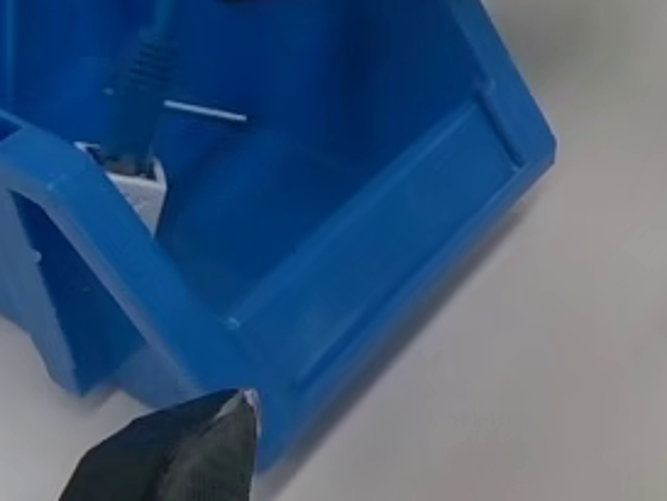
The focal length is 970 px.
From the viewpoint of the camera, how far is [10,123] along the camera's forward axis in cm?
19.0

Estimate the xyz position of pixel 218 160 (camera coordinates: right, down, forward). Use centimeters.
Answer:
(-3.5, -2.7, 30.7)

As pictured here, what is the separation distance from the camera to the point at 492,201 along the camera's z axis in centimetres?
24.7

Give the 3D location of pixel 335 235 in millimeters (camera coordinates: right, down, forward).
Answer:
(1, -3, 217)

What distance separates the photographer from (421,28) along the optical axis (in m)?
0.244

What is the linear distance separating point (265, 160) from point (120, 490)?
0.234 metres

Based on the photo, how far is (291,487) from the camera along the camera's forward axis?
224 mm

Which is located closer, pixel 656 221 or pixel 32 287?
pixel 32 287

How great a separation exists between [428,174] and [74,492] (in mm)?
168

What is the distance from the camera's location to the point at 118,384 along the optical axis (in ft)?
0.789

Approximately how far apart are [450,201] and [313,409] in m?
0.065

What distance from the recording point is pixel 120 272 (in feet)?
0.591

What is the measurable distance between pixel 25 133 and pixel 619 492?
14.7 cm

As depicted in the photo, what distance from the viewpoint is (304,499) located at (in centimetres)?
22.0

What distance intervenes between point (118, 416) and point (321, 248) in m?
0.068

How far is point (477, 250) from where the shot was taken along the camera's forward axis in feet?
0.912

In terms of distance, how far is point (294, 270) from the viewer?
0.210 metres

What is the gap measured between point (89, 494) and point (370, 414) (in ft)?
0.542

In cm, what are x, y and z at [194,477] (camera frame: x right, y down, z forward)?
(-1.1, 1.9, 8.1)
